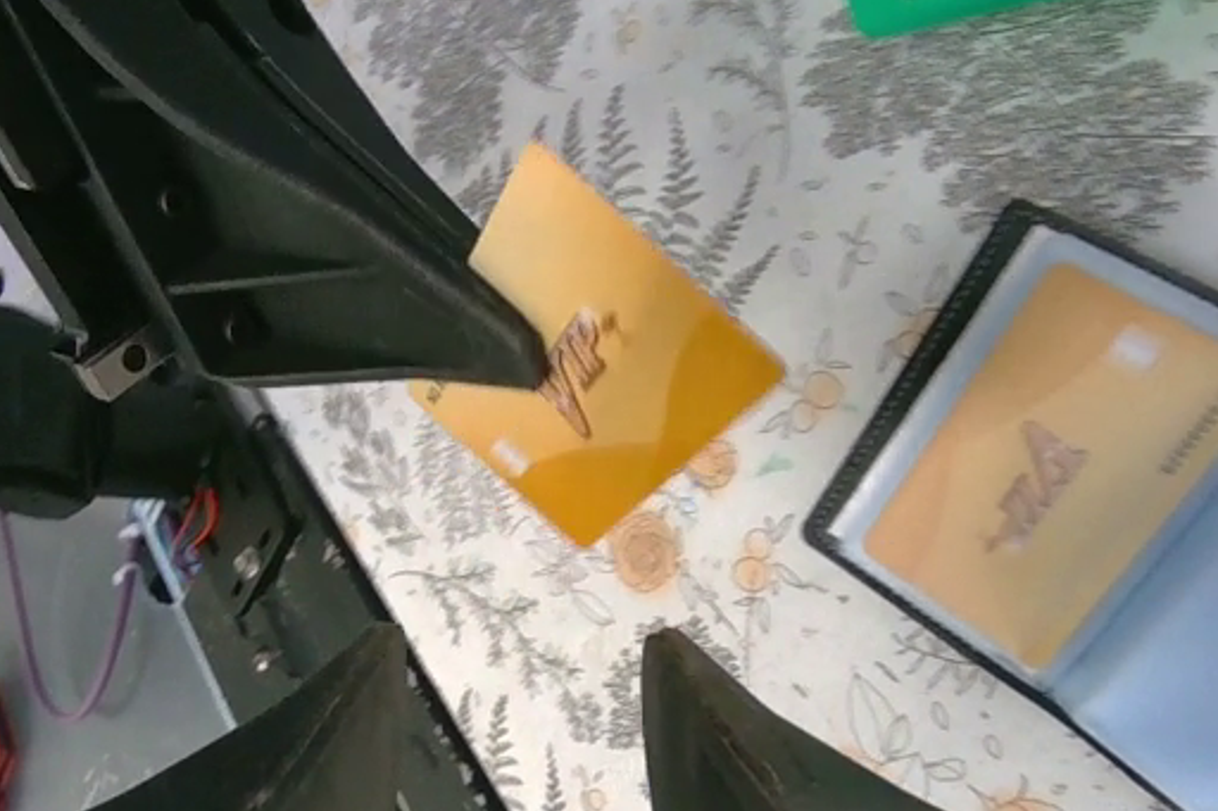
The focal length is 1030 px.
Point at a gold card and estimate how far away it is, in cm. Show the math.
Location: (662, 369)
Edge pixels: (469, 263), (687, 461)
Size in the image = sqrt((687 - 469)**2 + (461 - 263)**2) = 294 px
True size ~ 5.3 cm
Distance = focal length * true size / size in the image = 1030 * 5.3 / 294 = 18.6 cm
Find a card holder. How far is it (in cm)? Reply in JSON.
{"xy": [1159, 500], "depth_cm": 23.5}
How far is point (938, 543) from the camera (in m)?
0.263
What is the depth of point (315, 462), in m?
0.493
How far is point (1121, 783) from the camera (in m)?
0.251
